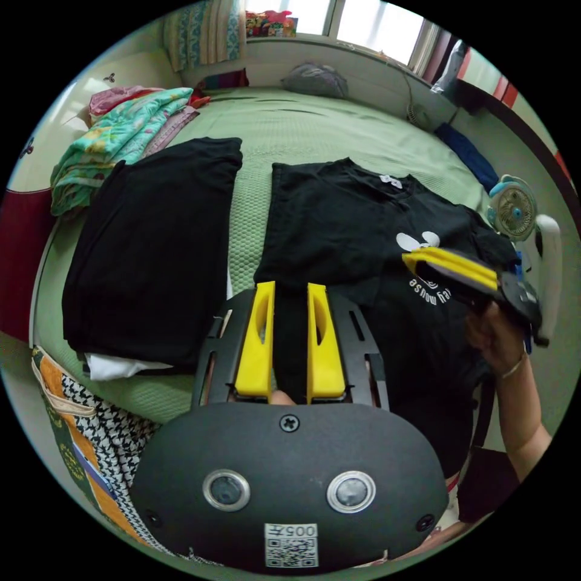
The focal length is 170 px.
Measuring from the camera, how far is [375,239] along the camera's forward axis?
32.9 centimetres

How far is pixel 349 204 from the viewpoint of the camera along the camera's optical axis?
347mm

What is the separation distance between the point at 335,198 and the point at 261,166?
8.48 inches

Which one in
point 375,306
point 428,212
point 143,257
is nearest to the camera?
point 143,257

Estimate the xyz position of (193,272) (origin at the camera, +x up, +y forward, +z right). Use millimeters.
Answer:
(36, 231, -152)

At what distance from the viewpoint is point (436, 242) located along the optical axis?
13.49 inches

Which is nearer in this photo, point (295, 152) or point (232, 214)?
point (232, 214)

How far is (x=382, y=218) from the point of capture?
1.165 feet

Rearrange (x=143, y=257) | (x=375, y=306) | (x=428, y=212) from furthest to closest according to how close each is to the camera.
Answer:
(x=428, y=212), (x=375, y=306), (x=143, y=257)

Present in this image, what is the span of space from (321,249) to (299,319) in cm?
13.5

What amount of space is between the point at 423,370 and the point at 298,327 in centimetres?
29.1

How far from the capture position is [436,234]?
354 millimetres

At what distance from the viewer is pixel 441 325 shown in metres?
0.303

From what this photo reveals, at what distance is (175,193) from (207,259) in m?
0.157

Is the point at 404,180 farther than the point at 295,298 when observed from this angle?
Yes

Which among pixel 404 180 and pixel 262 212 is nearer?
pixel 262 212

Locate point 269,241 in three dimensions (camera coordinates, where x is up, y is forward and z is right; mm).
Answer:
(96, 286, -42)

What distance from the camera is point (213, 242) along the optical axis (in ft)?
0.803

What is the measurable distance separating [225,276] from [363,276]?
0.245 metres

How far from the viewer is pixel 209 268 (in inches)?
9.40

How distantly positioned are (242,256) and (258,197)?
143mm

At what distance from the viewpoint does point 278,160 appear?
37.6 cm

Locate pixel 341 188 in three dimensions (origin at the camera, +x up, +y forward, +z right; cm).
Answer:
(26.1, 35.6, 11.7)
